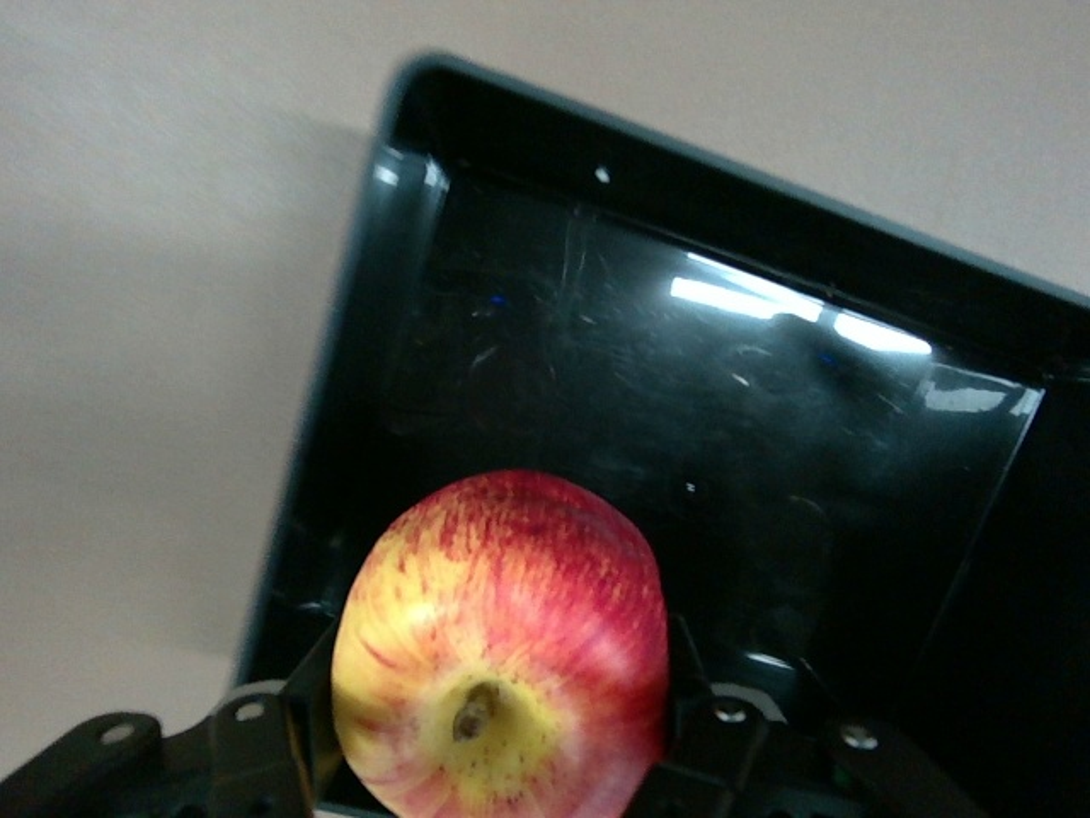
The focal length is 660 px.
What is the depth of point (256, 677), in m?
0.22
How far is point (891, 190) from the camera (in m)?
0.29
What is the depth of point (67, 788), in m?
0.09
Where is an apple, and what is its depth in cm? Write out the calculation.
Position in the image: (501, 665)
Endpoints: (336, 644), (666, 644)
Apparent size = 666 - 336 = 330 px
Physical size ≈ 6.3 cm
Distance from the camera = focal length * physical size / apparent size = 660 * 6.3 / 330 = 12.6 cm
